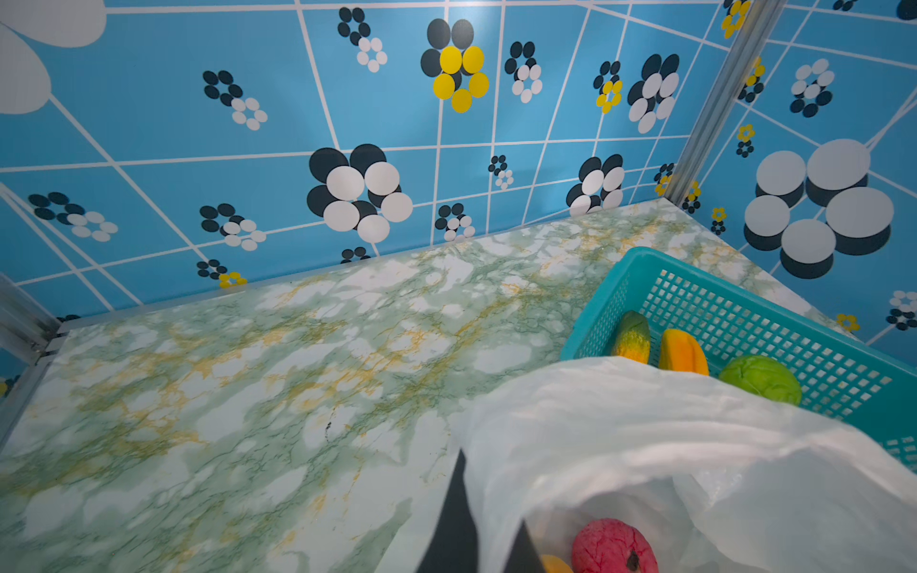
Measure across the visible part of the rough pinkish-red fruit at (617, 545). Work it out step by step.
Actual size ≈ 6.1 cm
Opposite edges: (573, 545), (649, 545)
Size in pixels = 649 - 573 = 76 px
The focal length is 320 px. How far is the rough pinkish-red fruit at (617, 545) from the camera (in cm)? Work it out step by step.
Depth = focal length * actual size / size in pixels = 320 * 6.1 / 76 = 25.7 cm
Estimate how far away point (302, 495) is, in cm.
32.5
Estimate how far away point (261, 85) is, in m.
0.396
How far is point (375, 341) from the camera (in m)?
0.454
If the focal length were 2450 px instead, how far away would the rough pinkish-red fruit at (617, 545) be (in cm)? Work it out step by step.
Depth = focal length * actual size / size in pixels = 2450 * 6.1 / 76 = 196.6 cm
